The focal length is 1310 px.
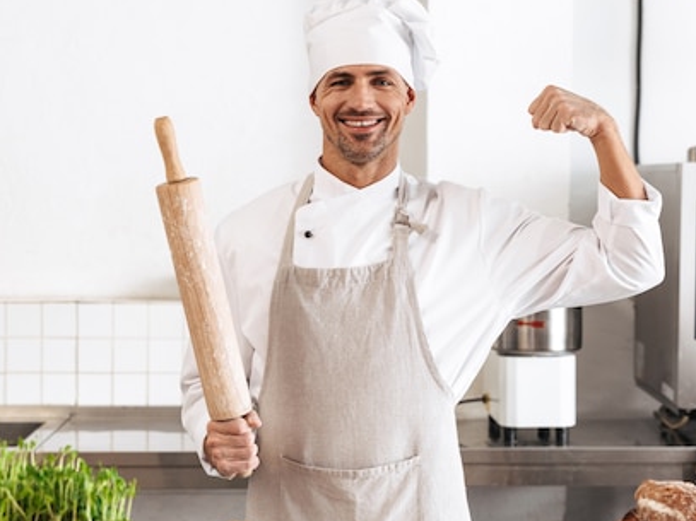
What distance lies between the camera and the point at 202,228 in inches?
63.0

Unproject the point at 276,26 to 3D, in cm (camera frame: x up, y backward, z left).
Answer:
(66, -373, 20)

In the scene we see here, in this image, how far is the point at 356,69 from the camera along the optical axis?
230cm

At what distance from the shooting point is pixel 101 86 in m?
3.72

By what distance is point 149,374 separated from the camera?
11.9 feet

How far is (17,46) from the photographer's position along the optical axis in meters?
3.70

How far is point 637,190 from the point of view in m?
2.16

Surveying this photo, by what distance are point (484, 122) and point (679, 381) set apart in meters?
0.87

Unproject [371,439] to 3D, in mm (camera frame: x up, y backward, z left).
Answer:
(-306, -2232, -41)

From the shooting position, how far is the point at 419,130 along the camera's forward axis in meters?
3.62

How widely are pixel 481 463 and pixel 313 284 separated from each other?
3.24ft

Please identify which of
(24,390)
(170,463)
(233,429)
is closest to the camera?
(233,429)

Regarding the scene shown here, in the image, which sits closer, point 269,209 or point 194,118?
point 269,209

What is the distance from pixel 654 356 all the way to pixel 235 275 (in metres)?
1.42

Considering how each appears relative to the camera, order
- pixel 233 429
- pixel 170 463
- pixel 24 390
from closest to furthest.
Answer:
pixel 233 429 → pixel 170 463 → pixel 24 390

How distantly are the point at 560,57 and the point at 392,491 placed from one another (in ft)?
5.41

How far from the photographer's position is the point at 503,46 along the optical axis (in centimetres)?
347

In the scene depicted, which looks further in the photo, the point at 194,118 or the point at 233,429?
the point at 194,118

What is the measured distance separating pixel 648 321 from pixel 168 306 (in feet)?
4.28

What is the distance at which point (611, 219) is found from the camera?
2182 mm

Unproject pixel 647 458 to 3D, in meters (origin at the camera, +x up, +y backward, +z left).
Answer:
(-0.47, -3.11, -0.72)

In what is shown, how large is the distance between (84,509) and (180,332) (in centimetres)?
226

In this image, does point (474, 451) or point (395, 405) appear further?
point (474, 451)
